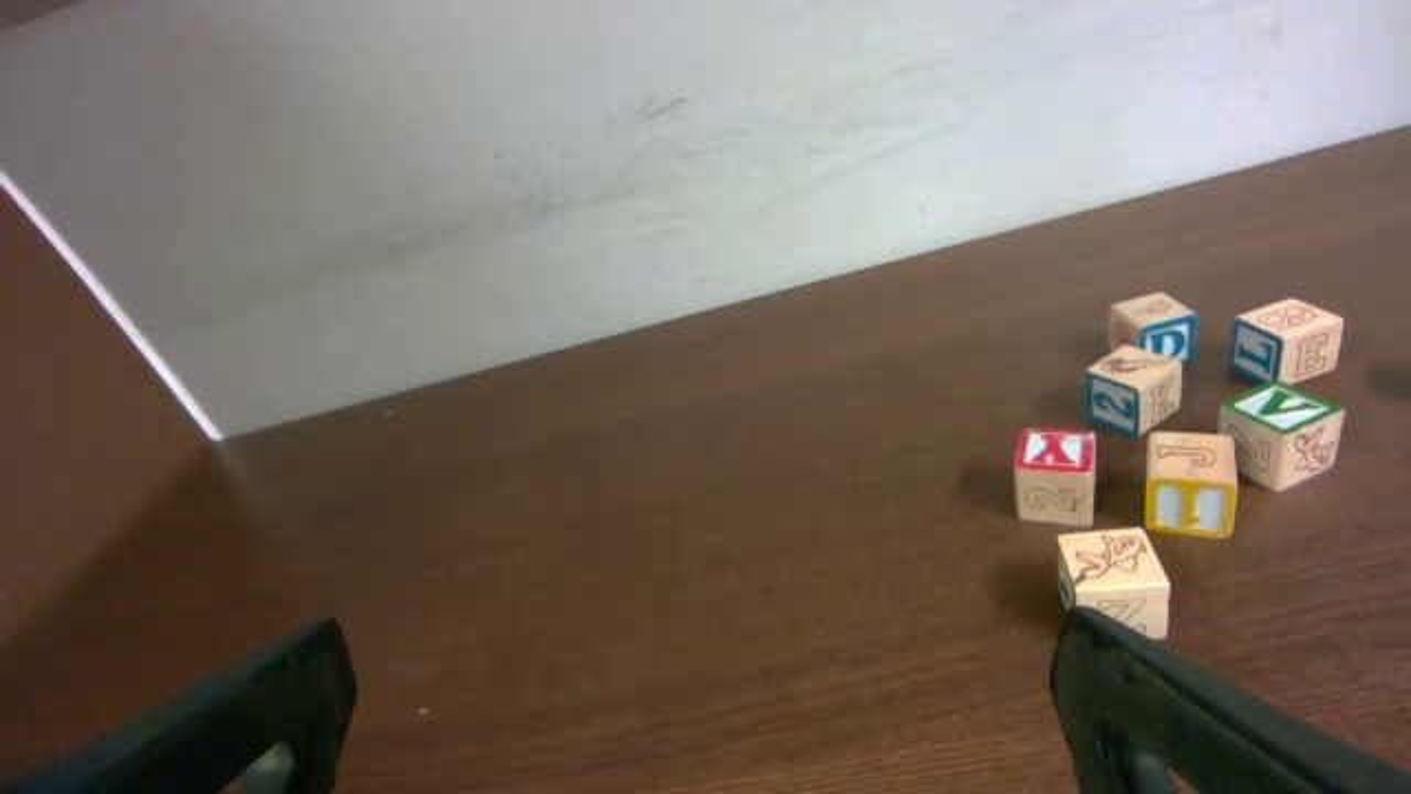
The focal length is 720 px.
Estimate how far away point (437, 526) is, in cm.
46.6
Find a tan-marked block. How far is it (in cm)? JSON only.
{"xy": [1114, 581], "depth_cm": 25.5}
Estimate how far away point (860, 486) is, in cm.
38.2
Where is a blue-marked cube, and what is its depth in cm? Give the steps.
Pixel: (1134, 378)
Edge pixels: (1133, 347), (1133, 435)
Apparent size = 435 - 347 = 88 px
Physical size ≈ 4.5 cm
Depth = focal length × physical size / apparent size = 720 × 4.5 / 88 = 36.8 cm
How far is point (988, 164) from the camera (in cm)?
58.0
